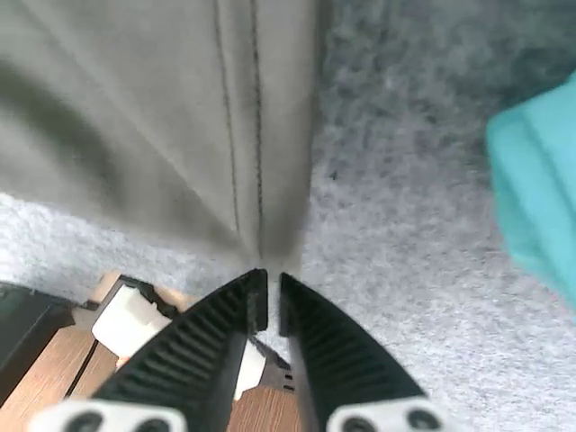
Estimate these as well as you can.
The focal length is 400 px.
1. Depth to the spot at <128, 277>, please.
Somewhere near 0.228 m.
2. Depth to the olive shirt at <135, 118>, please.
Somewhere near 0.133 m.
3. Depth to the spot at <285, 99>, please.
Somewhere near 0.118 m.
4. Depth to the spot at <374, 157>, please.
Somewhere near 0.131 m.
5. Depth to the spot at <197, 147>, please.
Somewhere near 0.135 m.
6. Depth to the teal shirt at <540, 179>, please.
Somewhere near 0.078 m.
